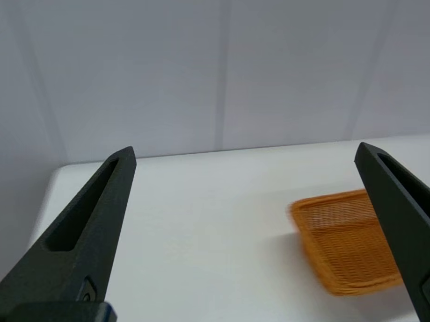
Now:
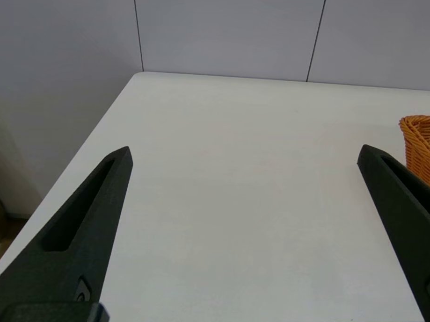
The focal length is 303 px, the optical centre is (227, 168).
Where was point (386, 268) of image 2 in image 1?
out of view
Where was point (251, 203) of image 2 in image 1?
[182, 303]
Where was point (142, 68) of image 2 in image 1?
[63, 162]
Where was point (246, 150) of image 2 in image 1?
[172, 246]
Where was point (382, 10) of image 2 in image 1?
[271, 95]
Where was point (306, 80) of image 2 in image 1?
[218, 149]
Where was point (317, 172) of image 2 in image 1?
[233, 257]
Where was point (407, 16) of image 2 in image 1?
[290, 97]
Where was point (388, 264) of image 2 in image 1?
out of view
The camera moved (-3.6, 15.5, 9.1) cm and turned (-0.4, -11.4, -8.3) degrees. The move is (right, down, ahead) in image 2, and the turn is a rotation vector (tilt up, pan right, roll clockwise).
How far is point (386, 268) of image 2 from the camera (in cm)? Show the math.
In image 1: out of view, so can't triangulate
Estimated depth ≈ 32.1 cm
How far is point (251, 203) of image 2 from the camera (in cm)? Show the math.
In image 1: (182, 303)
Lens distortion: small
With the camera's turn undone = (182, 303) rotated by (0.4, 11.4, 8.3) degrees = (224, 295)
Disparity in y = 295 - 203 = 92 px
Pixels from centre = 295 - 168 = 127 px
Depth = (focal length · move down - pixels from centre · move ahead) / disparity = (303 · 15.5 - 127 · 9.1) / 92 = (4696.5 - 1155.7) / 92 = 3540.8 / 92 = 38.5 cm
